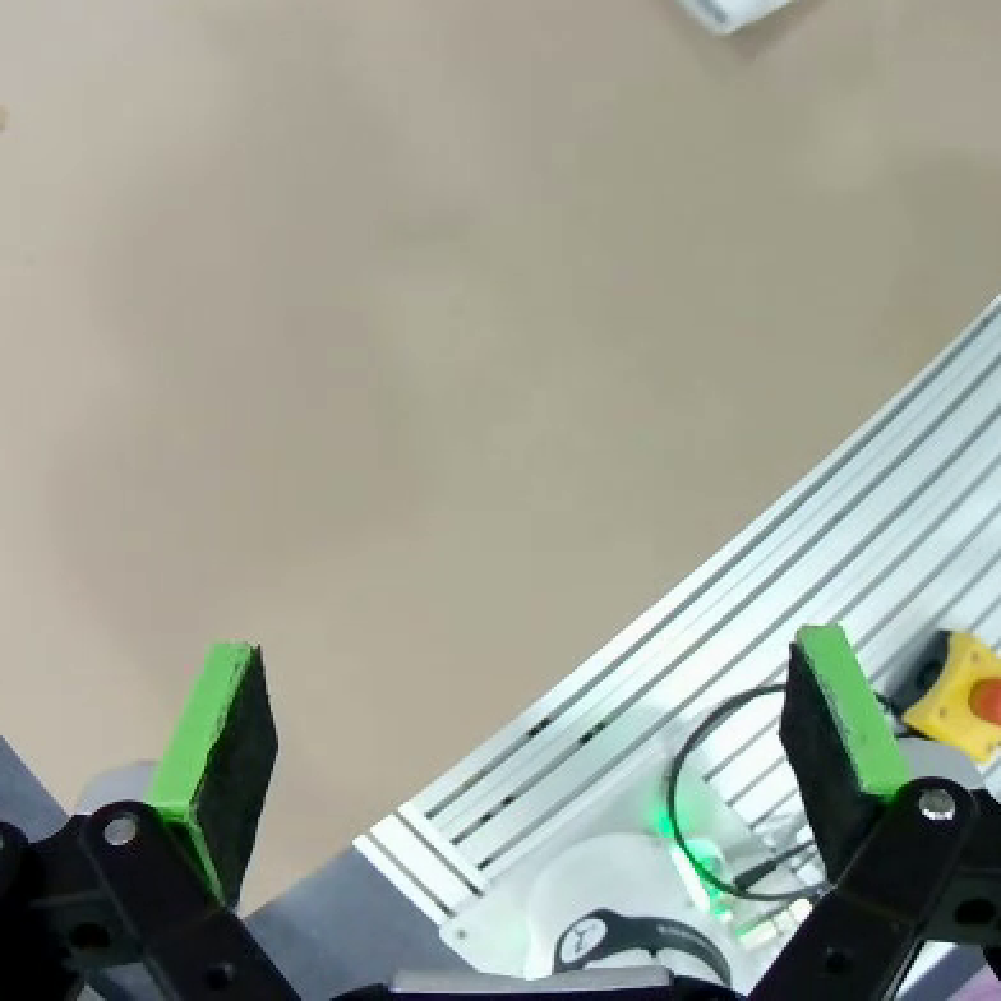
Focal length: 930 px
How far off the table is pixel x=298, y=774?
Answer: 0.000m
